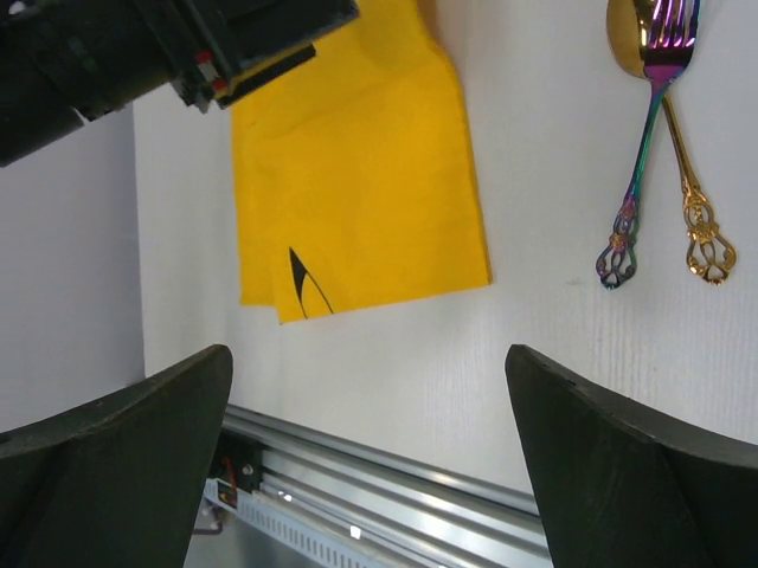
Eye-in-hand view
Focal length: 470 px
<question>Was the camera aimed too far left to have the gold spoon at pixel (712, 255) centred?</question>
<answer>yes</answer>
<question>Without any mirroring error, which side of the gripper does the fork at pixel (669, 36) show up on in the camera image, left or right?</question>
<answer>right</answer>
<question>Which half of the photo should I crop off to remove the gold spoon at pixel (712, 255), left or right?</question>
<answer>right</answer>
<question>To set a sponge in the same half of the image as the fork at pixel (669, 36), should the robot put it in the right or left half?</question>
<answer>right</answer>
